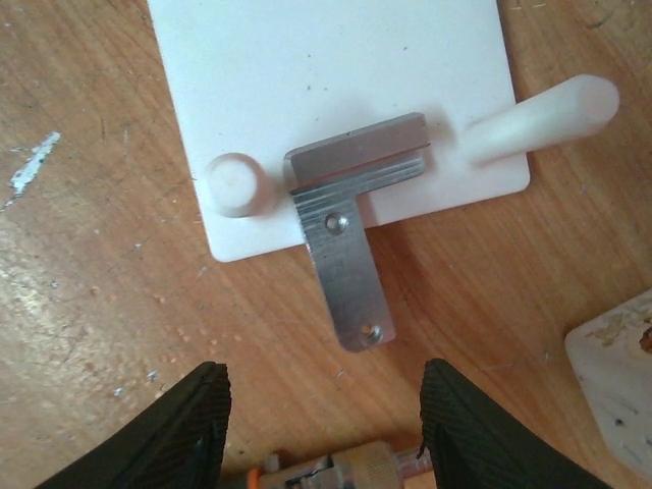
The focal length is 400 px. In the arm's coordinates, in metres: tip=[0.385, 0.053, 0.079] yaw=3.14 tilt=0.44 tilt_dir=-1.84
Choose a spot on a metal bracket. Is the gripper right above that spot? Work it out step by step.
Metal bracket: at (342, 167)
Where the gripper would land: (309, 319)
Error right in the image ≈ 0.009 m
Error up in the image ≈ 0.054 m
Image right, in the arm's axes = (cos(yaw), sin(yaw)) = (cos(3.14), sin(3.14)) = (-1.000, 0.002)
Image up, in the arm's axes = (-sin(yaw), cos(yaw)) = (-0.002, -1.000)
Move = error right × image right + error up × image up = 0.009 × (-1.000, 0.002) + 0.054 × (-0.002, -1.000) = (-0.009, -0.054) m
New position = tip + move = (0.385, 0.053) + (-0.009, -0.054) = (0.376, -0.001) m
Distance to move = √((-0.009)² + (-0.054)²) = 0.055 m
Lined up (within 0.02 m)? 0.055 ≥ 0.02, so no
